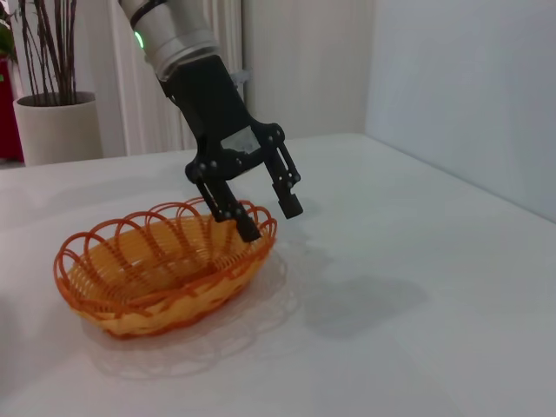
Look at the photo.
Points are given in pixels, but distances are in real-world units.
A straight line from point [49, 132] to point [221, 234] would be 168.5 cm long.
A straight line from point [50, 239] to point [226, 43] would be 136.5 cm long.
A straight line from point [269, 19] to point [298, 276] would be 127.2 cm long.
Ranking point [50, 239] and point [49, 132] by depth, the farther comes out as point [49, 132].
Looking through the camera, point [447, 143] is about 70.1 cm away.
Comparing point [269, 19] and point [221, 234], the smaller distance from the camera belongs to point [221, 234].
Seen from the camera, point [226, 43] lies at a depth of 175.6 cm.
